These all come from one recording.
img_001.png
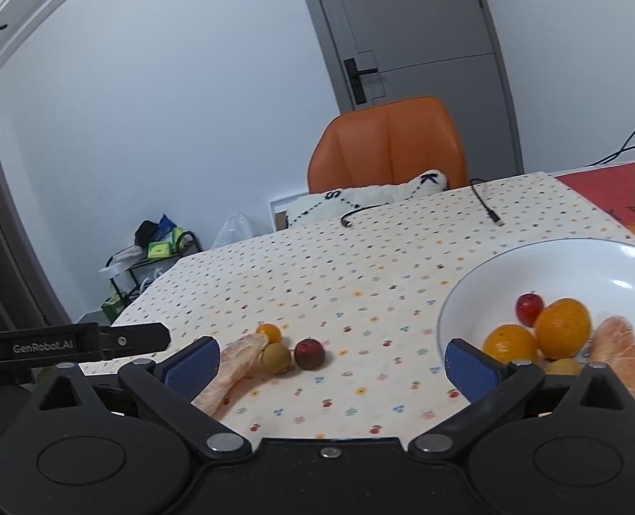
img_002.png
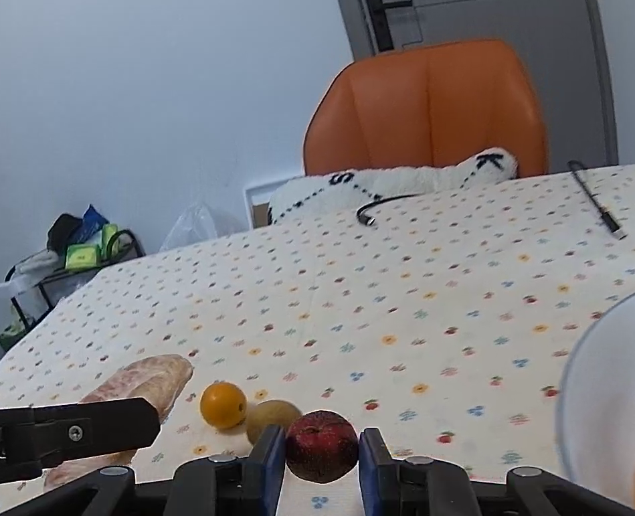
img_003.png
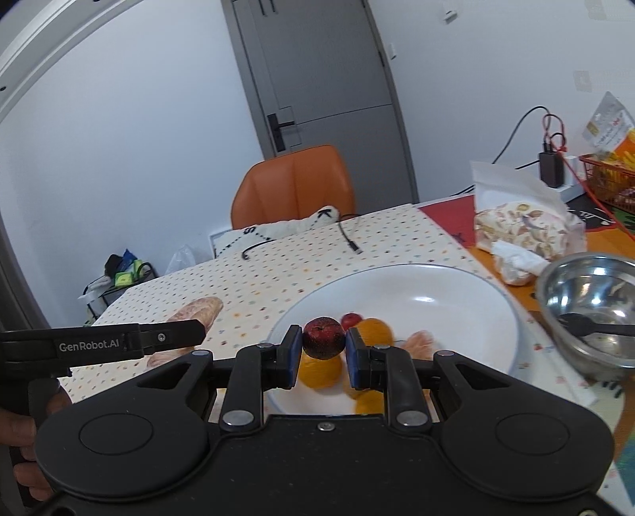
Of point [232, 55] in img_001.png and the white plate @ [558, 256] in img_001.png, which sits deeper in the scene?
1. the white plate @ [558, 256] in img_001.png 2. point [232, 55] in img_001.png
2
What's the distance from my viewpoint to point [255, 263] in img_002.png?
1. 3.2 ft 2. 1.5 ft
2
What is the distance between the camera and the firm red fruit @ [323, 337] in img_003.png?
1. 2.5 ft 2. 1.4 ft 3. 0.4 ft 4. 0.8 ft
3
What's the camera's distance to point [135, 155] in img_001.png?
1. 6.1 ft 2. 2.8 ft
1
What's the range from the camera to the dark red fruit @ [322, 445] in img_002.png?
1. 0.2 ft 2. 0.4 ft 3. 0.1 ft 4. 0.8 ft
2
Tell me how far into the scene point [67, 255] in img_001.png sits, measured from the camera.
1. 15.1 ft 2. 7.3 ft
2
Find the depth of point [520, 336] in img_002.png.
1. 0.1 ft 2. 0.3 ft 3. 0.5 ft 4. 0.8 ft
4
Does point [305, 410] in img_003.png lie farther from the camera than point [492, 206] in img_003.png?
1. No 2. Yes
1
